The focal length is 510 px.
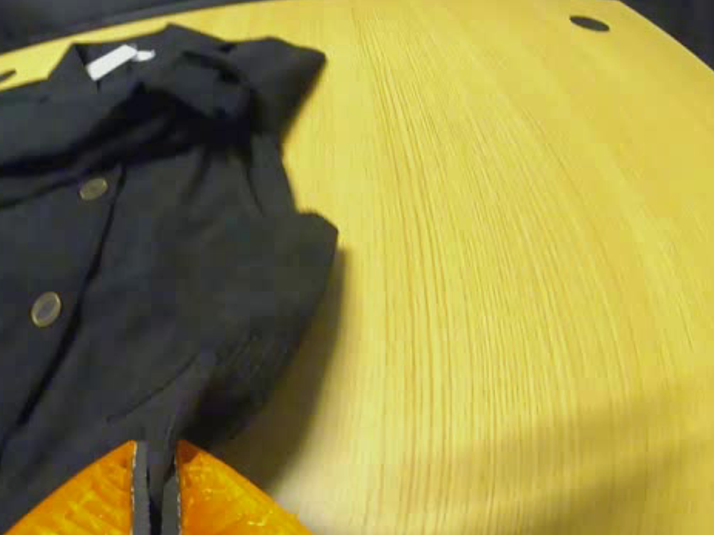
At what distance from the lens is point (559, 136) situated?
0.382 meters

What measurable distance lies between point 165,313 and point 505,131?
30.1cm

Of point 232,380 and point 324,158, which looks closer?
point 232,380

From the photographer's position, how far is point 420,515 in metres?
0.187

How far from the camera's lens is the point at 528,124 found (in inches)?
15.60

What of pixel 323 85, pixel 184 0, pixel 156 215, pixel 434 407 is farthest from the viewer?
pixel 184 0

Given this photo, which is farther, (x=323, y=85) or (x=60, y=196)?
(x=323, y=85)

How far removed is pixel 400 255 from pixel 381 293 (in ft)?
0.109

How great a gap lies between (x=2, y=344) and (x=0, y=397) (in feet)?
0.138

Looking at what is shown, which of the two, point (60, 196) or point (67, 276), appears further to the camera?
point (60, 196)

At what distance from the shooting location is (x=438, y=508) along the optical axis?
18.9cm

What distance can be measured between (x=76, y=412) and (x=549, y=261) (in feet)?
0.885

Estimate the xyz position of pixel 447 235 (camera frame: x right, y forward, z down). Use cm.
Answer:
(5.6, 30.4, -2.2)

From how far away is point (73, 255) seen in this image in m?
0.278

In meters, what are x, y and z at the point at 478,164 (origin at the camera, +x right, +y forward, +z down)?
(0.093, 0.356, -0.081)

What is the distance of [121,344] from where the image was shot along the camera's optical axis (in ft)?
0.758

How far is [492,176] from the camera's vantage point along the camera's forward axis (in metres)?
0.345

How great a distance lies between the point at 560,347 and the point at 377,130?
0.793 ft

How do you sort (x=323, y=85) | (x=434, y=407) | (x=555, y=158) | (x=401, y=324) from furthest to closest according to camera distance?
(x=323, y=85), (x=555, y=158), (x=401, y=324), (x=434, y=407)

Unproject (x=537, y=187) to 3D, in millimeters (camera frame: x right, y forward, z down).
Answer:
(130, 335, -60)

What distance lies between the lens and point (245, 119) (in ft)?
1.212

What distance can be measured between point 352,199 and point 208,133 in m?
0.121

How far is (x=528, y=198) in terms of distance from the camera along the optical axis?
326 millimetres
